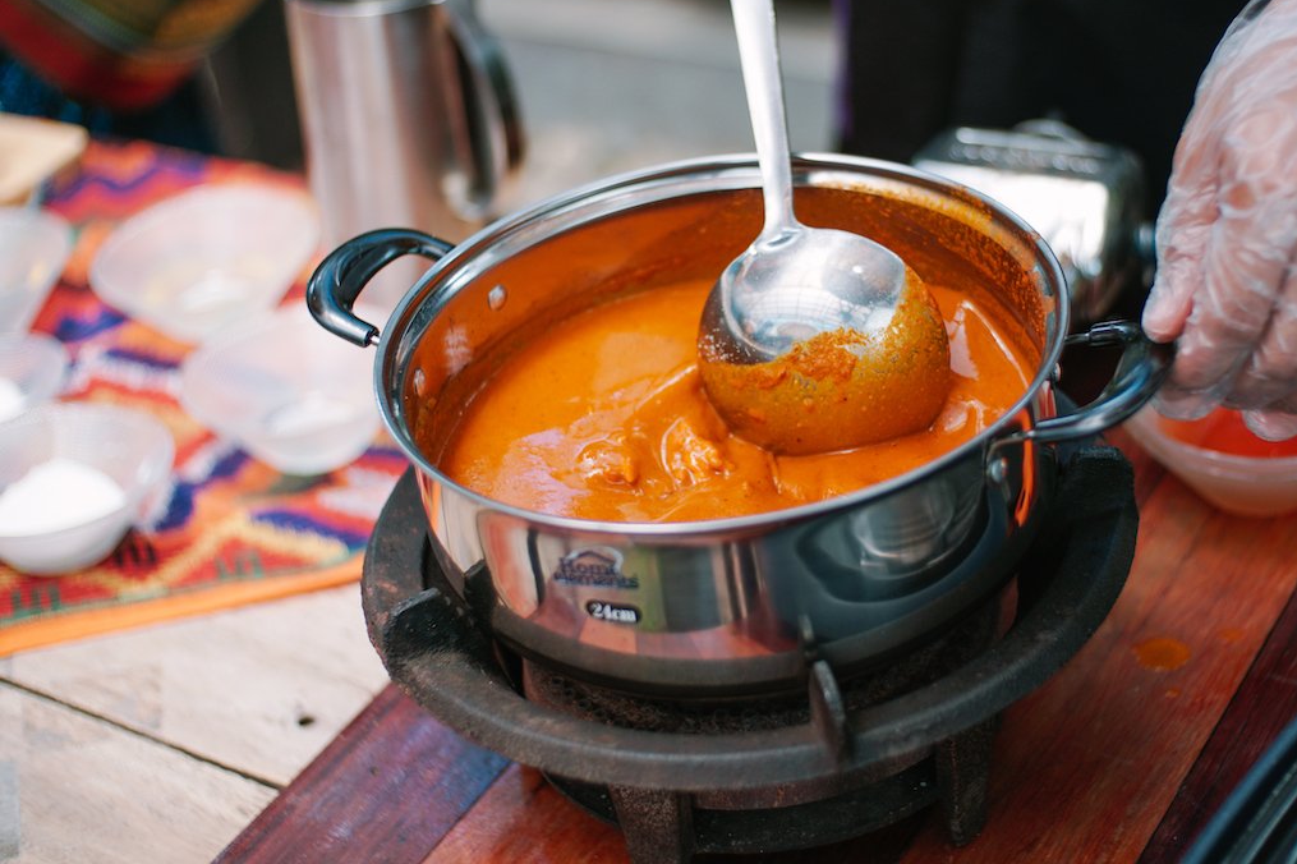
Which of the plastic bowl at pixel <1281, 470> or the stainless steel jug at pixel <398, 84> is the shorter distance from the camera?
plastic bowl
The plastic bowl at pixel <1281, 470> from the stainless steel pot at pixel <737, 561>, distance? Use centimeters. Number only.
29.6
